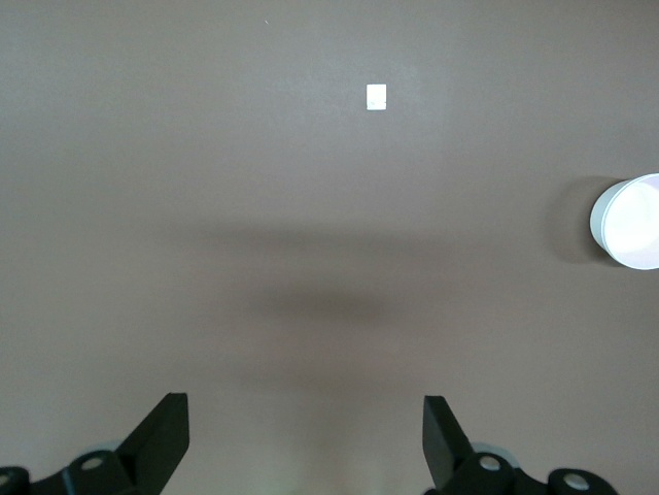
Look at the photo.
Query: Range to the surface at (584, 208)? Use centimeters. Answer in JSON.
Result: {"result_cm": 53}
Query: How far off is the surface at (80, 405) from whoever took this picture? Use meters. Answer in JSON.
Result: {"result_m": 0.62}
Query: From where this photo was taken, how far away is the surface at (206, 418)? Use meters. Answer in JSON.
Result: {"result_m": 0.62}
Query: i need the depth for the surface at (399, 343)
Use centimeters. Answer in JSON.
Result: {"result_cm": 58}
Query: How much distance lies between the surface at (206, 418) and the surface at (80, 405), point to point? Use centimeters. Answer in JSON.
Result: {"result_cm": 20}
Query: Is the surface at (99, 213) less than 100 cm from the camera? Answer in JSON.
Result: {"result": true}
